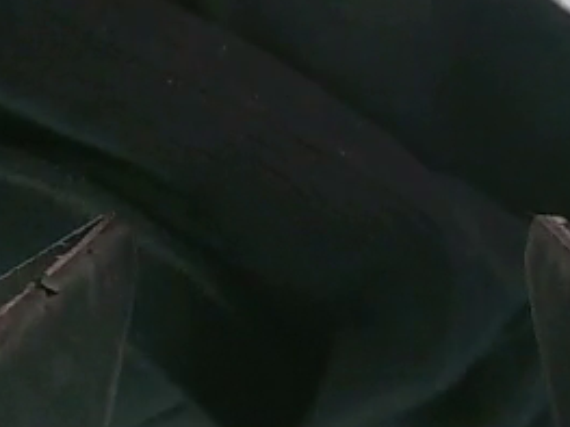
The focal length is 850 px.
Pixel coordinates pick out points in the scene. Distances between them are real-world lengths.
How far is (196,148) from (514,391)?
3.77 inches

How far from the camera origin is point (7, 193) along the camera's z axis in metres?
0.17

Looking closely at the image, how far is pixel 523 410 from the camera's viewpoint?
0.20 metres

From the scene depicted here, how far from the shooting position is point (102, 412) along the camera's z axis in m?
0.14

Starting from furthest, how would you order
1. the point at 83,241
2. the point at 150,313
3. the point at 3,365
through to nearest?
the point at 150,313 → the point at 83,241 → the point at 3,365

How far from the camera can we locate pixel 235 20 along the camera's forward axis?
0.596 ft

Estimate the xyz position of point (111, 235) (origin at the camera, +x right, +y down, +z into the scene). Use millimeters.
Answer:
(-28, 3, 138)

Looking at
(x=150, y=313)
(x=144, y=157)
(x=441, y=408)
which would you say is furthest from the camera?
(x=441, y=408)

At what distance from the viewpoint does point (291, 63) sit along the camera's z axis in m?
0.18

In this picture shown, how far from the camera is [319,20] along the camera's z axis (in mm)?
182

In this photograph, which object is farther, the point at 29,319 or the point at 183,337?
the point at 183,337

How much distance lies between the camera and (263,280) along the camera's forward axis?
17.0 centimetres

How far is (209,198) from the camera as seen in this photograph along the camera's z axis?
161 mm

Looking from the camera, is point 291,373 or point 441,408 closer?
point 291,373

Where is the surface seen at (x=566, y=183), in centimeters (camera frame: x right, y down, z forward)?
(6.5, -0.7, 19.2)

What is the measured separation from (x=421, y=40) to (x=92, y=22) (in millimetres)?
73

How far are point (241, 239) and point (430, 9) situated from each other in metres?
0.07

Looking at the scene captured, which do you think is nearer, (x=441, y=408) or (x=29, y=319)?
(x=29, y=319)

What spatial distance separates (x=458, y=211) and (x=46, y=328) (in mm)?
90

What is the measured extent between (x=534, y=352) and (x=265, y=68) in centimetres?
8.8

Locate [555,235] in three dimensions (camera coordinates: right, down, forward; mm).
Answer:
(42, 3, 131)

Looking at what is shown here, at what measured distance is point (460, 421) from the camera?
0.670 feet

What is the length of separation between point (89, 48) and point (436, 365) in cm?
9.1
